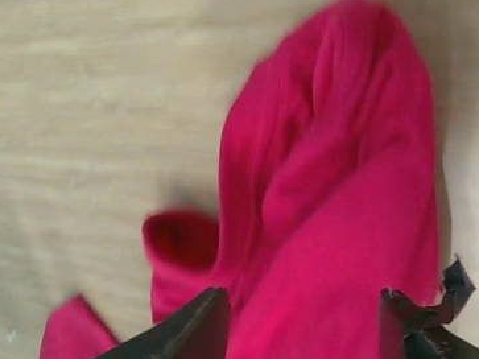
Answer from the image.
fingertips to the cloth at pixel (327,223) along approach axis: 2.0 in
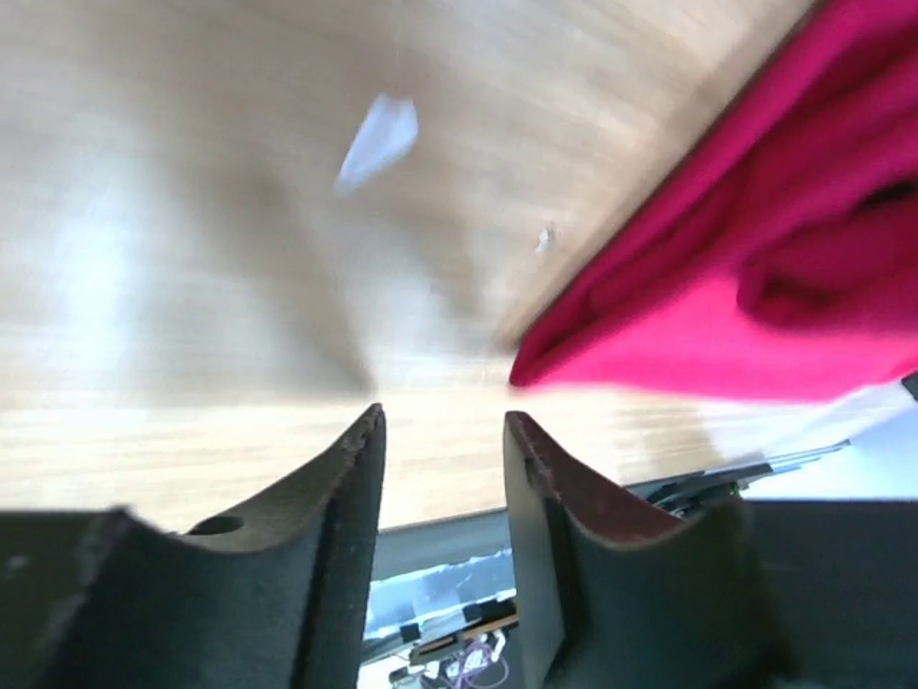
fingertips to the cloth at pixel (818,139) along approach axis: 0.3 in
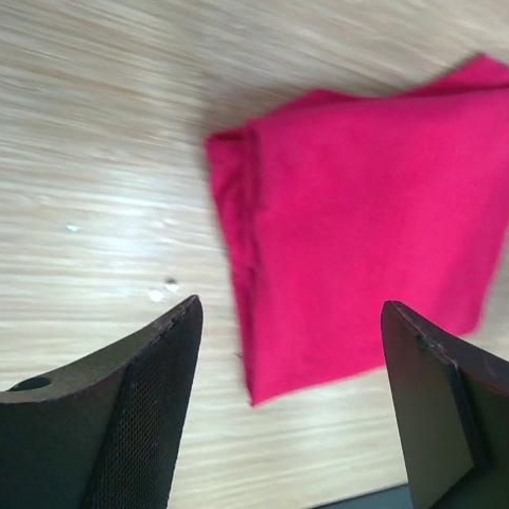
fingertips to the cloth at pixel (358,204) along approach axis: 4.3 in
